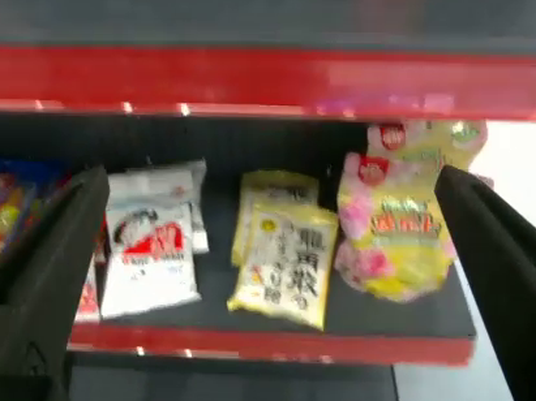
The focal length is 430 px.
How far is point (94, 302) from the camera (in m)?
0.605
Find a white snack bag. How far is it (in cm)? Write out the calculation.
Pixel: (150, 274)
Opposite edges: (139, 205), (150, 308)
Size in the image = sqrt((150 - 139)^2 + (308 - 205)^2) = 104 px
True size ≈ 15.9 cm
Depth = focal length * true size / size in the image = 430 * 15.9 / 104 = 65.7 cm
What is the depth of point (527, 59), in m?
0.262
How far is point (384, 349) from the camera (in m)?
0.596
